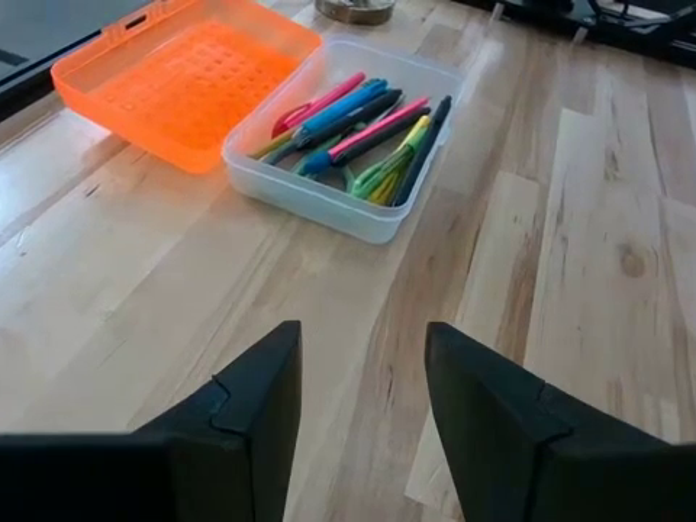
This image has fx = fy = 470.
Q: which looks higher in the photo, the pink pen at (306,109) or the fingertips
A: the pink pen at (306,109)
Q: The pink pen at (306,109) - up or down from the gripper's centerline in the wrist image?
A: up
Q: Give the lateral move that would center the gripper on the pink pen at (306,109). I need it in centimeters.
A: left by 2.9 centimetres
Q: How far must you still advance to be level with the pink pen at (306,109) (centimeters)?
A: roughly 31.2 centimetres
